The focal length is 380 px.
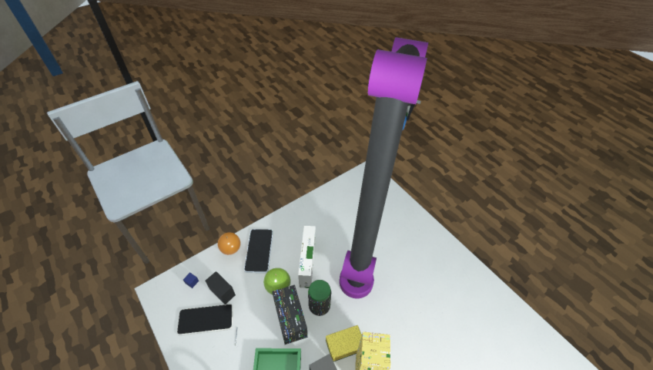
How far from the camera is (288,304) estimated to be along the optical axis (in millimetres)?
1048

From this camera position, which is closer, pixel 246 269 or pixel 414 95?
pixel 414 95

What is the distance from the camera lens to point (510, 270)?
7.203 ft

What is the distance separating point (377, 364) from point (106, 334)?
5.542 ft

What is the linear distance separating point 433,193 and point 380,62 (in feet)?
6.668

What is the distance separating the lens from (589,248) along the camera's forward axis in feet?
7.551

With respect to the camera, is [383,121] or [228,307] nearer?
[383,121]

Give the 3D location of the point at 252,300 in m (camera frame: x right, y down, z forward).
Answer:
(-0.225, 0.348, 1.136)

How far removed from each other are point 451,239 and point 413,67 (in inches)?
31.82

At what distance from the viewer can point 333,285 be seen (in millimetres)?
1171

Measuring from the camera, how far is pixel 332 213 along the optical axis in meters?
1.343

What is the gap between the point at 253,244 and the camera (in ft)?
4.093

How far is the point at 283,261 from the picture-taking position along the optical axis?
1.220 m

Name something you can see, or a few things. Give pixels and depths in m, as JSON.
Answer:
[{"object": "block", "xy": [220, 287], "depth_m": 1.094}, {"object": "cube", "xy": [191, 280], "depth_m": 1.141}, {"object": "box", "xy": [373, 351], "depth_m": 0.856}]

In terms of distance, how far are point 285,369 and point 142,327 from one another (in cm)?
128.4

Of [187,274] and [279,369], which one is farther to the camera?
[187,274]

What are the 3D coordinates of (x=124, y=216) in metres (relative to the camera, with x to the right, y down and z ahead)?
(-0.995, 0.157, 1.847)

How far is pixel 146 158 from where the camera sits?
2.080m
